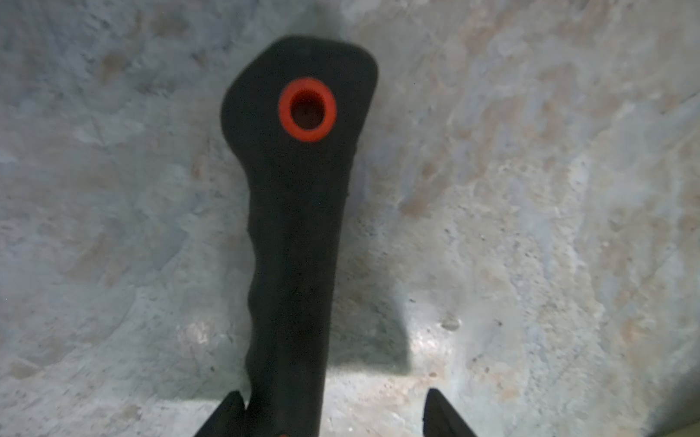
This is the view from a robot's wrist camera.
[request] What's the depth of the surface at (482, 267) in this frame? Use cm.
[reply] 9.8 centimetres.
[request] What's the depth of the surface at (666, 247) in this frame? Use cm.
[reply] 10.5 centimetres.
[request] What's the depth of the surface at (109, 224) in this frame? Use cm.
[reply] 7.9 centimetres.
